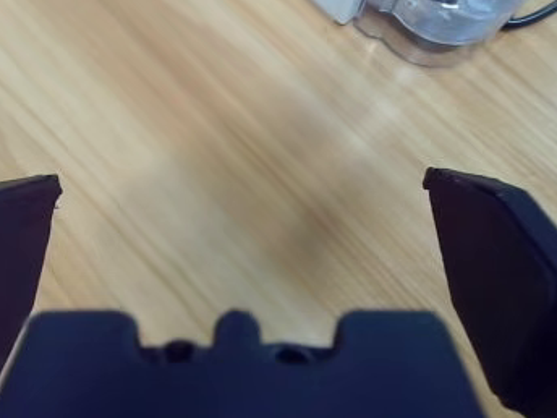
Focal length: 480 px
the point at (531, 394) range from camera (cm) = 8.9
depth to the point at (274, 162) (cm) = 27.5
far object the point at (523, 392) vs the point at (251, 98) = point at (251, 98)
the point at (339, 238) depth (from camera) (cm) = 26.7
